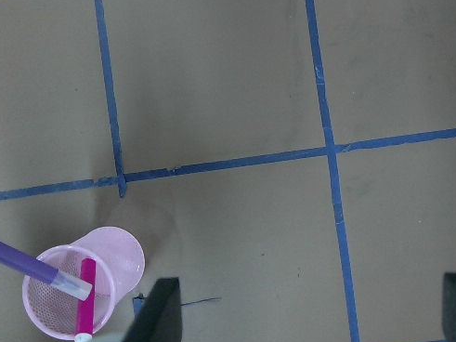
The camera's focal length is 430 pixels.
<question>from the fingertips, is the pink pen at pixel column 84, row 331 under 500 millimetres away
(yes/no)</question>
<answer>yes</answer>
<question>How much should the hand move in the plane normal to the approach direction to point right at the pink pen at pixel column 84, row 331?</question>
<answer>194 millimetres to the left, 159 millimetres down</answer>
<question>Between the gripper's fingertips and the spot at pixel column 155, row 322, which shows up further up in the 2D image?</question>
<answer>the gripper's fingertips</answer>
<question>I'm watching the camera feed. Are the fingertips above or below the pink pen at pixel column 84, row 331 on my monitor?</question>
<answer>above</answer>
